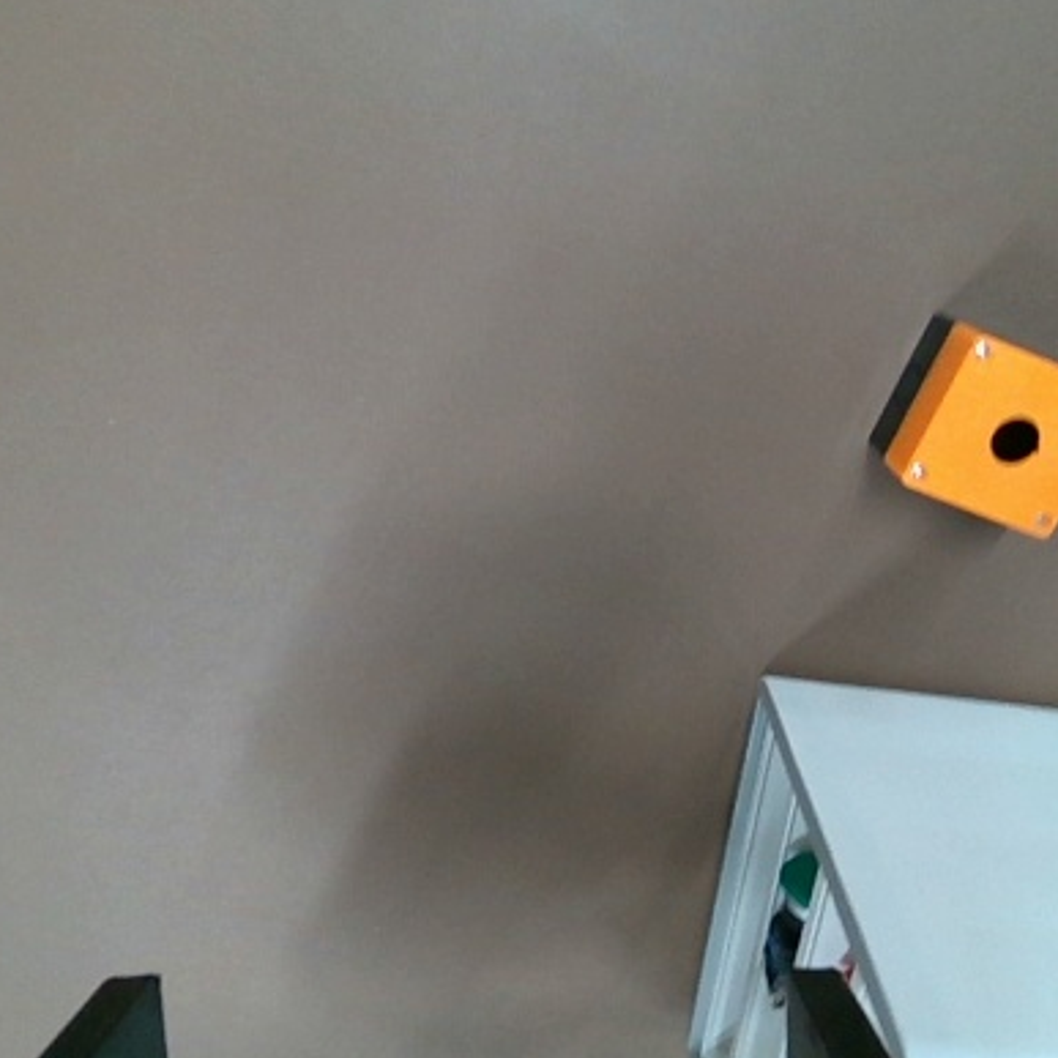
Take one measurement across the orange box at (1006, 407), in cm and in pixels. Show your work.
True span ≈ 7.3 cm
Edge pixels: (963, 509), (1030, 353)
Span in the image = sqrt((1030 - 963)^2 + (509 - 353)^2) = 170 px
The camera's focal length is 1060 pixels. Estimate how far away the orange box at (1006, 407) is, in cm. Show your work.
Distance = focal length * true span / span in the image = 1060 * 7.3 / 170 = 45.5 cm
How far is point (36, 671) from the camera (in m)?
0.602
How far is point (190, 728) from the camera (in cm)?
61.4
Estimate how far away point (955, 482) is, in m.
0.476
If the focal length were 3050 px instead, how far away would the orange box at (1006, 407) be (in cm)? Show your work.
Distance = focal length * true span / span in the image = 3050 * 7.3 / 170 = 131.0 cm
